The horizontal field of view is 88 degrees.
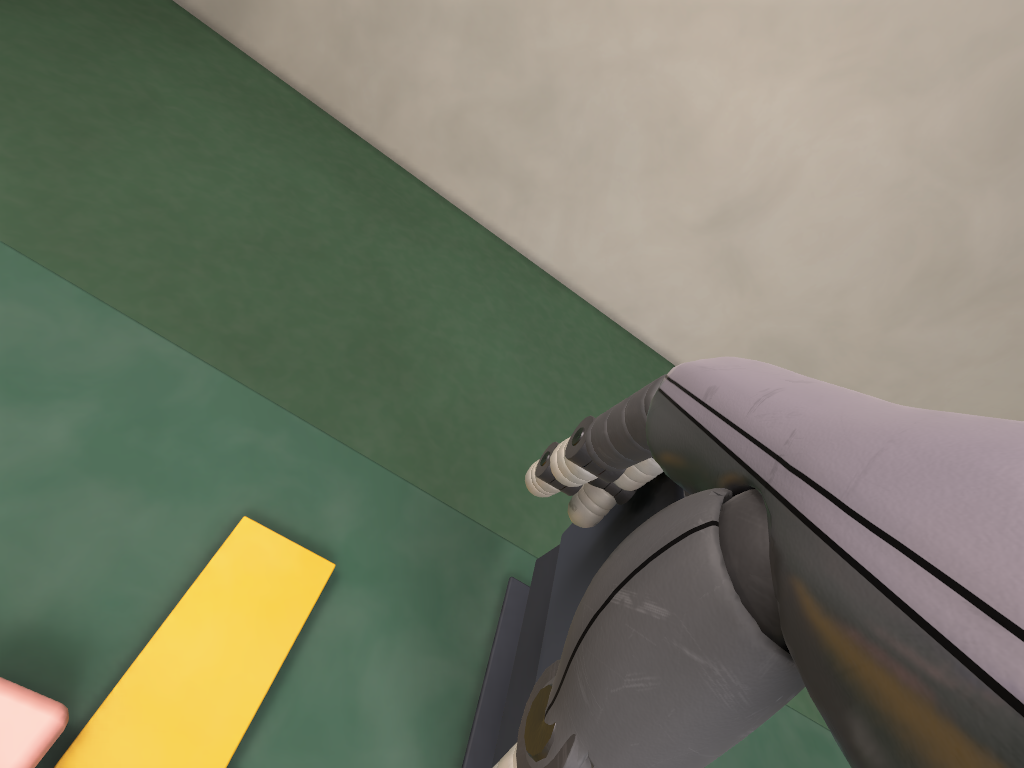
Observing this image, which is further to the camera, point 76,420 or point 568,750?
point 76,420

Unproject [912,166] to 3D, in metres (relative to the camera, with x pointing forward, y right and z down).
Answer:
(1.693, 1.284, -0.697)

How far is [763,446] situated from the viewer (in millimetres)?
76

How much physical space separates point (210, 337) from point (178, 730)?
3.726ft

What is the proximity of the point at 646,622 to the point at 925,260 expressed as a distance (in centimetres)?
233.5

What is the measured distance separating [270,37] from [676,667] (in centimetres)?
238.3

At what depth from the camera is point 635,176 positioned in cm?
189.7

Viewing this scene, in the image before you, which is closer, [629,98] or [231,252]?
[231,252]

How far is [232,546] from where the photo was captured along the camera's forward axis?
24.2 cm

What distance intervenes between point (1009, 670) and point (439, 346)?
1.551m

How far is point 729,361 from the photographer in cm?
11.2

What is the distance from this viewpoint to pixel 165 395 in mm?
272

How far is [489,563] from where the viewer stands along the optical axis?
12.54 inches

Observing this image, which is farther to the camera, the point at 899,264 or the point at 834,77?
the point at 899,264

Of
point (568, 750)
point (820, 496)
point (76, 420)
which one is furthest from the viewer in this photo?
point (76, 420)

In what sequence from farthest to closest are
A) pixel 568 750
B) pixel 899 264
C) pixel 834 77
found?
pixel 899 264 → pixel 834 77 → pixel 568 750

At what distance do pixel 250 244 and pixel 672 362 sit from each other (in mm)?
1714

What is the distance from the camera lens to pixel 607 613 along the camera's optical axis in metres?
0.078

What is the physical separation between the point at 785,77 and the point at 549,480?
1927 mm

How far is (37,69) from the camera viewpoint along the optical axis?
134.9 centimetres

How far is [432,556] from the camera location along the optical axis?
30.1cm

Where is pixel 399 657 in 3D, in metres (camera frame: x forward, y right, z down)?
(0.259, -0.055, 0.134)

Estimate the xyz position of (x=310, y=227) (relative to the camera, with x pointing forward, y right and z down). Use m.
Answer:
(1.563, -0.596, -0.463)
